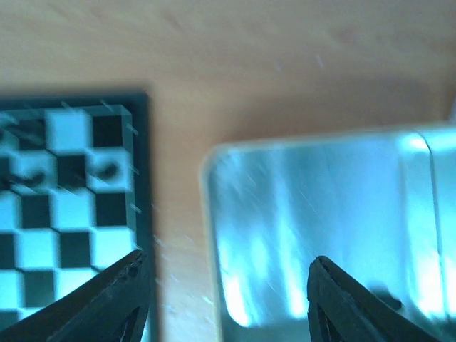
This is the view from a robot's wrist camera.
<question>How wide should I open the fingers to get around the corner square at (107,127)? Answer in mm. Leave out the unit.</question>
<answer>24</answer>
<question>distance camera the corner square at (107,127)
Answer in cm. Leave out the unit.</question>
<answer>22.1</answer>
